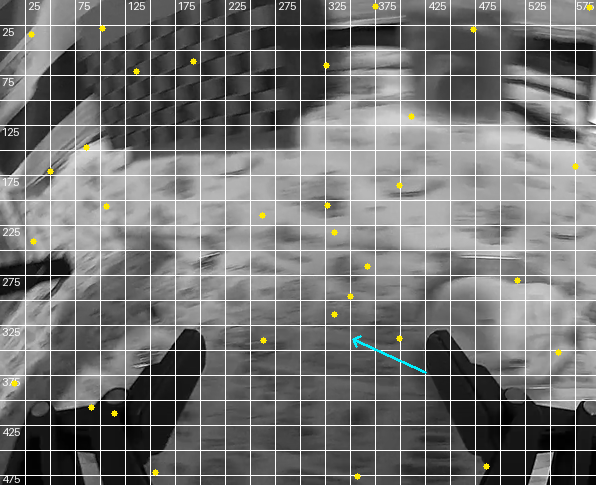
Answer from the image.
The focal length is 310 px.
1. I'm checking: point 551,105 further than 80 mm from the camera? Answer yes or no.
yes
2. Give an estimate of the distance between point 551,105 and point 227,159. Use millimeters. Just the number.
299
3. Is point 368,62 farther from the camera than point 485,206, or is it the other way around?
point 368,62
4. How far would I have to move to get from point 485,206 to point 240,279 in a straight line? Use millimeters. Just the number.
214
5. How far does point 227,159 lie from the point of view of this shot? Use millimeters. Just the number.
221
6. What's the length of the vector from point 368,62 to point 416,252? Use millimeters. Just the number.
179
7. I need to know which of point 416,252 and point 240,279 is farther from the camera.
point 240,279
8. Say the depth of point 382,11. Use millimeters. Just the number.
204
